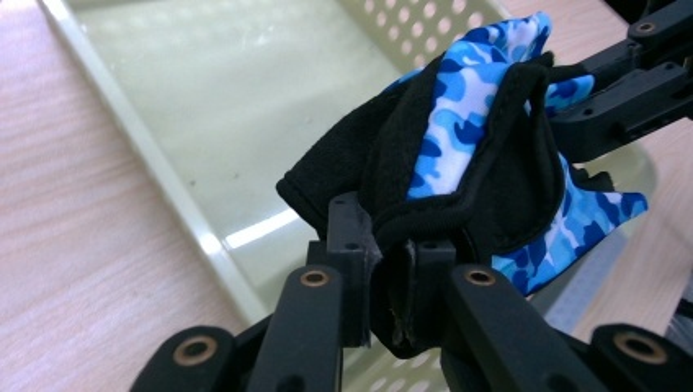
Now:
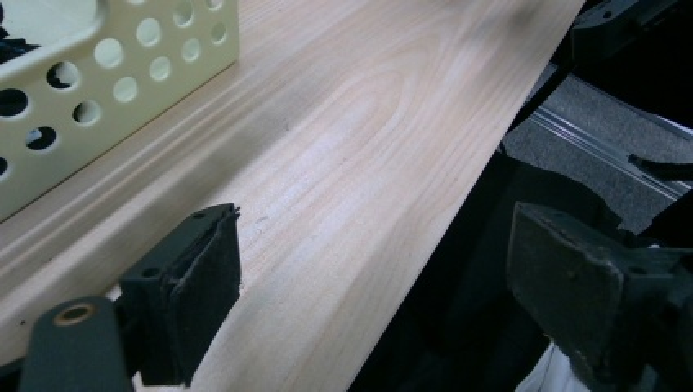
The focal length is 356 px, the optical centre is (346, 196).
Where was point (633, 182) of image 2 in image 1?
hidden
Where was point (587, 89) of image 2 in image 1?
hidden
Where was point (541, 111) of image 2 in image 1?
hidden
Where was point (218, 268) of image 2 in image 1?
on the gripper
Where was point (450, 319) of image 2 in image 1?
out of view
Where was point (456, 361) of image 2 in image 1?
out of view
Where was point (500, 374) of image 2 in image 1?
out of view
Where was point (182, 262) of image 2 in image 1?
on the gripper
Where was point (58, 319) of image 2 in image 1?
on the gripper
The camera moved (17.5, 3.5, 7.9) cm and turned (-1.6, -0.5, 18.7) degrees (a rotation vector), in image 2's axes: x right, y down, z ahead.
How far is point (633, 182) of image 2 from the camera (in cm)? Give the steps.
Match in image 1: hidden, so can't triangulate
Estimated depth: about 114.9 cm
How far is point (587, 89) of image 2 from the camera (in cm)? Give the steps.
Match in image 1: hidden, so can't triangulate
Estimated depth: about 136.2 cm
